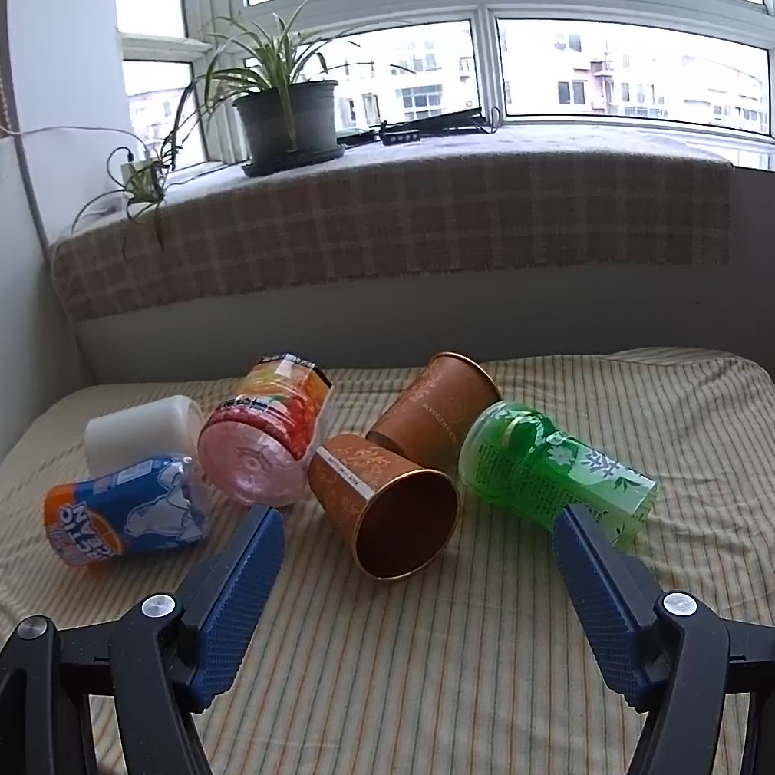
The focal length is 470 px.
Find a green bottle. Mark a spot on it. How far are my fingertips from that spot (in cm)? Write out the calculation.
Where the fingertips would meet: pixel (423, 518), depth ~ 12.9 cm
Green bottle: pixel (519, 463), depth ~ 26.6 cm
Ahead = object depth - fingertip depth = 26.6 - 12.9 = 13.7 cm
Right of the fingertips ~ 5.7 cm
Down from the fingertips ~ 0.7 cm
Total distance = sqrt(ahead**2 + right**2 + down**2) = sqrt(13.7**2 + 5.7**2 + 0.7**2) = 14.9 cm
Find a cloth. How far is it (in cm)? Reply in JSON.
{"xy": [528, 196], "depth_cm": 46.2}
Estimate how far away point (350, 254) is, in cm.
51.5
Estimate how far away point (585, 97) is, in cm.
101.8
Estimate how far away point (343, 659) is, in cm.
22.4
